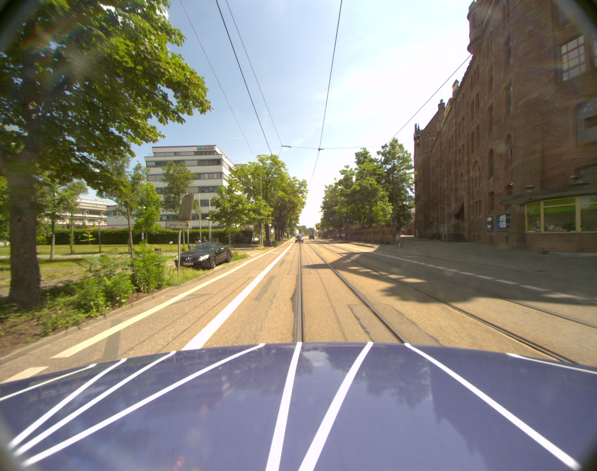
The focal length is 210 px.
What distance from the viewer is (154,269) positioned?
6.43 metres

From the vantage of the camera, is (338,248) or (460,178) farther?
(460,178)

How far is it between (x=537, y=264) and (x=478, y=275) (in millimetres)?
4215

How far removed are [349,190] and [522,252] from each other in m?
29.5

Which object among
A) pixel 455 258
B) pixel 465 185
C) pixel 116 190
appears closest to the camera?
pixel 116 190

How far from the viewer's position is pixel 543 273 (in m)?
7.96

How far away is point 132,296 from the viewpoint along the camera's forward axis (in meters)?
5.32

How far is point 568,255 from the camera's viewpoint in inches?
392

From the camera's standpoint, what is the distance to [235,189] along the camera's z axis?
49.5 feet

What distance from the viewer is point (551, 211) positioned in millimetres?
10475

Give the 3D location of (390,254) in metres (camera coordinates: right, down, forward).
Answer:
(7.56, 1.34, 17.39)

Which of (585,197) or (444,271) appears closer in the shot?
(444,271)

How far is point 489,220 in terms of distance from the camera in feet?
62.1

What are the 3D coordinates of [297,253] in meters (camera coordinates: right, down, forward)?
(-0.18, 1.43, 18.74)

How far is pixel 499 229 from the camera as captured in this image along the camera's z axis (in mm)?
17101

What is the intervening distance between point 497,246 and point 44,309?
25.2 m

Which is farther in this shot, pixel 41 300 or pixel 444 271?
pixel 444 271

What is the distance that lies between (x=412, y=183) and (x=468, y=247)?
94.2 feet

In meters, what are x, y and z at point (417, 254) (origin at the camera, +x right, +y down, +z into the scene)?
(9.14, 1.28, 16.28)

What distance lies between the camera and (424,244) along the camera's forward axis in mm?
23759

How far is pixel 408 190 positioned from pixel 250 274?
40.5 metres

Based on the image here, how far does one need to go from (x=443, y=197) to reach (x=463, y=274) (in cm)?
3639

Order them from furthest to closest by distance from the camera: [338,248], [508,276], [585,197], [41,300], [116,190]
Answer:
1. [338,248]
2. [585,197]
3. [508,276]
4. [116,190]
5. [41,300]
